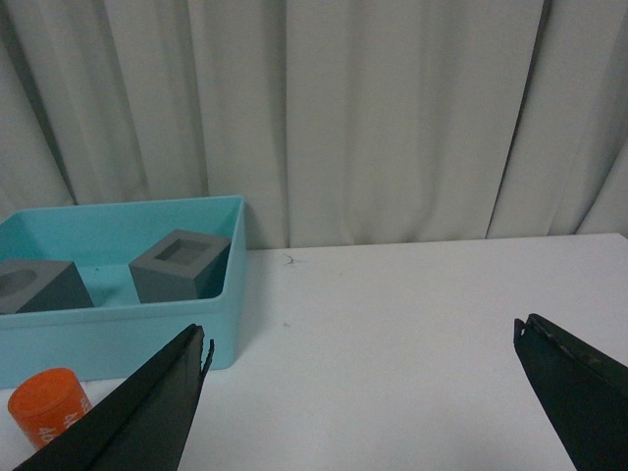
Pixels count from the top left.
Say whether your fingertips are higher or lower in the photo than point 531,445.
higher
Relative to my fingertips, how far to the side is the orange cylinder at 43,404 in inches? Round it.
left by 8 in
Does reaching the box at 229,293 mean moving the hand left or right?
left
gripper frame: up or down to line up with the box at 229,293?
down
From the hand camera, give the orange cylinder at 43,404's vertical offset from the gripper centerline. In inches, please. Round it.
down by 7 in
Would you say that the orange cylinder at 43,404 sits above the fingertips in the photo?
no
